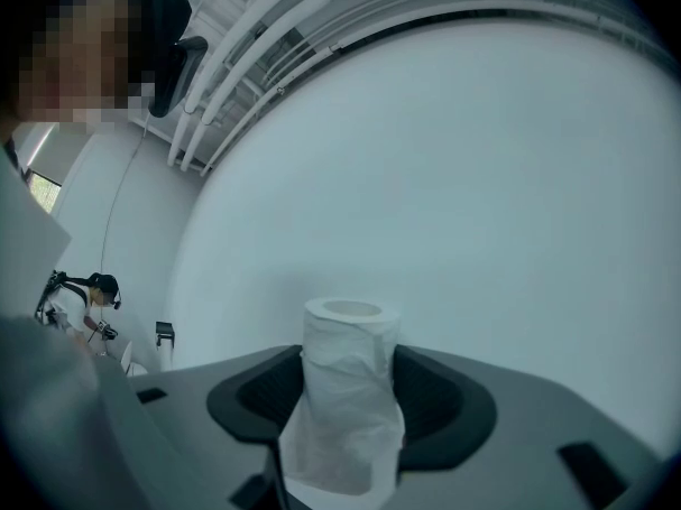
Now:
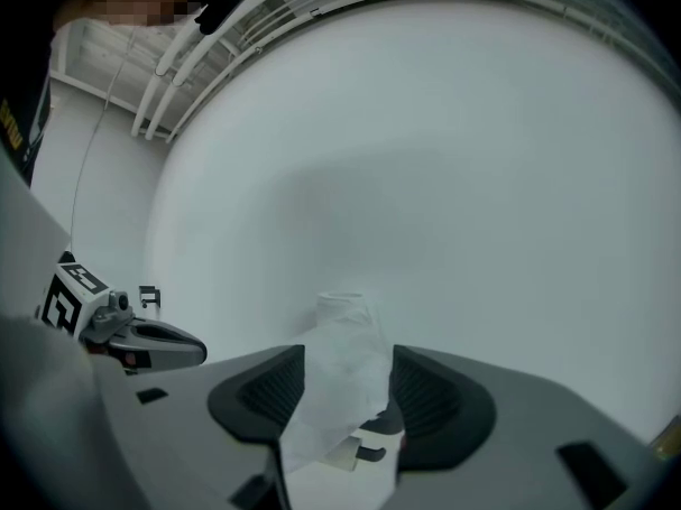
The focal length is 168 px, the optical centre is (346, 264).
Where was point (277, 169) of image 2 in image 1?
[264, 284]
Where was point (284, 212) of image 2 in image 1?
hidden
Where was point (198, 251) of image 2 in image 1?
[199, 329]
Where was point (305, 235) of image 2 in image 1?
hidden
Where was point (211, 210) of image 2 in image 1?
[211, 291]
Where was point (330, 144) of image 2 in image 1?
[325, 273]
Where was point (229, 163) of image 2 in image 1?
[229, 238]
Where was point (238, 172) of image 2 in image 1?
[233, 258]
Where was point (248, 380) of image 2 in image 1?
on the gripper
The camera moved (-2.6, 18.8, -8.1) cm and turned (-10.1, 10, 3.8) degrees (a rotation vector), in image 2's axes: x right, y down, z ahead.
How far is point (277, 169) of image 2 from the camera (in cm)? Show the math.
In image 1: (264, 284)
Lens distortion: too large to triangulate
Depth ≈ 29.6 cm
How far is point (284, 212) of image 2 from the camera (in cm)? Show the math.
In image 1: hidden, so can't triangulate
Depth ≈ 27.6 cm
